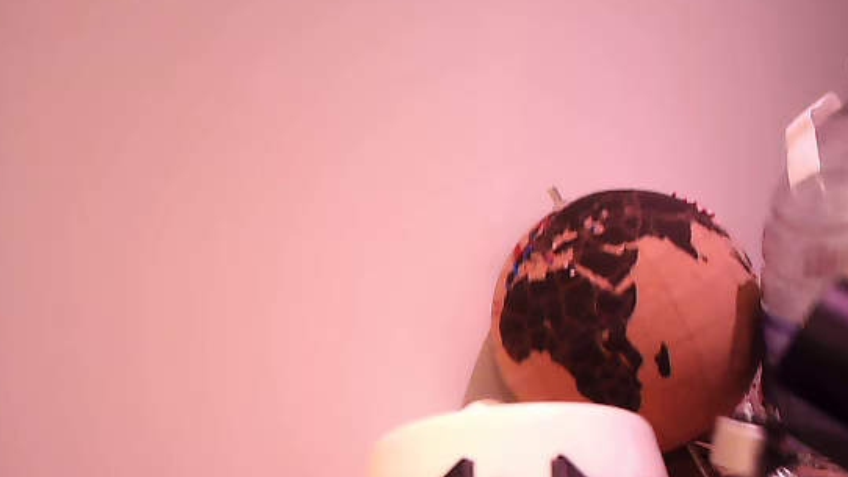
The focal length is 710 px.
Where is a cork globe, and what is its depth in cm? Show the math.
Location: (625, 307)
Opposite edges: (504, 266), (757, 353)
Size in pixels = √((757 - 504)² + (353 - 266)²) = 268 px
True size ≈ 22.1 cm
Depth = focal length · true size / size in pixels = 710 · 22.1 / 268 = 58.5 cm
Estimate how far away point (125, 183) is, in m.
0.489
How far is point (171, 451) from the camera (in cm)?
54.5
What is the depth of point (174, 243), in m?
0.515
